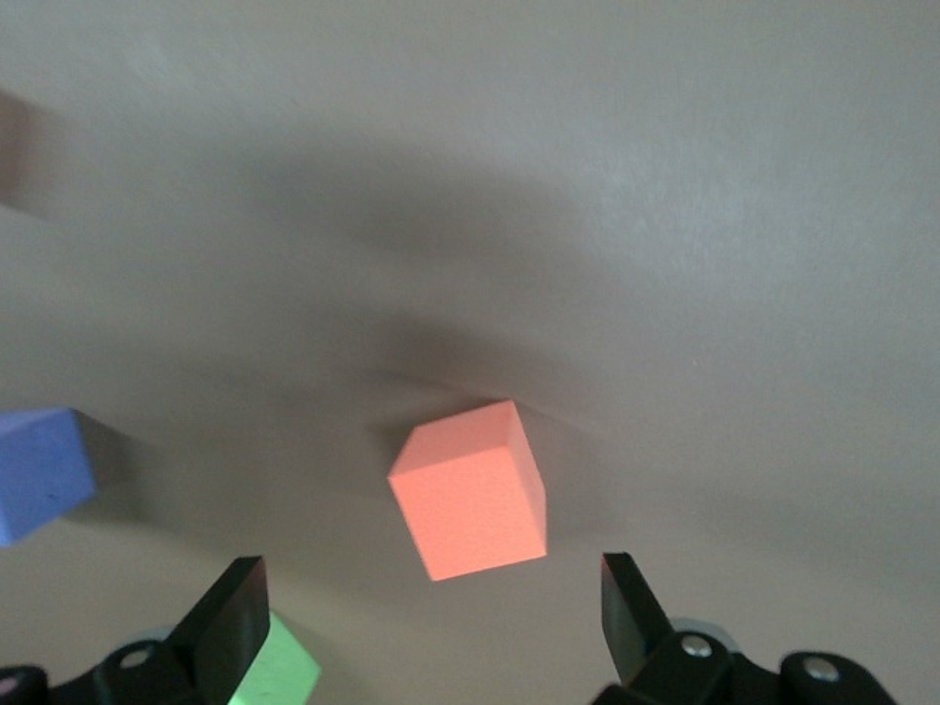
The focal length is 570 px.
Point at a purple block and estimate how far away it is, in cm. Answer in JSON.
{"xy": [41, 475], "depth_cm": 33.0}
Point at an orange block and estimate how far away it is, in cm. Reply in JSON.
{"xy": [472, 492], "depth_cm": 26.6}
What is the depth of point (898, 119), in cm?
25.6
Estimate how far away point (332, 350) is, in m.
0.320
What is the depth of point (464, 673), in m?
0.369
